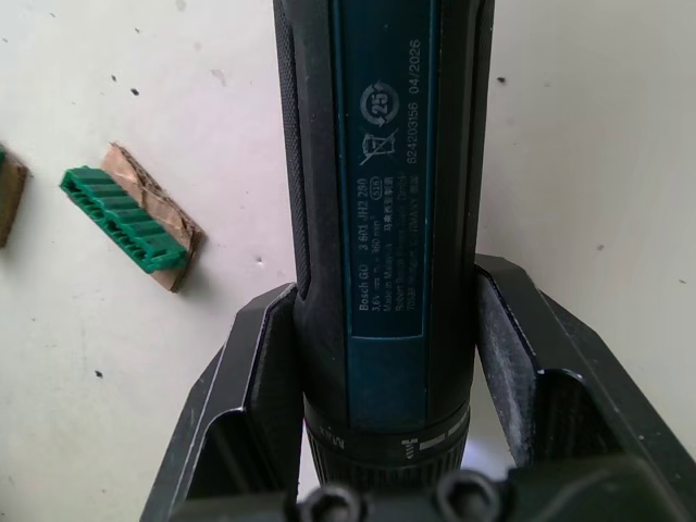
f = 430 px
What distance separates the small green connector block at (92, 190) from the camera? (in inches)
Approximately 5.0 in.
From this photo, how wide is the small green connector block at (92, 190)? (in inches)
About 0.5 in across.
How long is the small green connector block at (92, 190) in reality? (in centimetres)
4.3 cm, roughly.
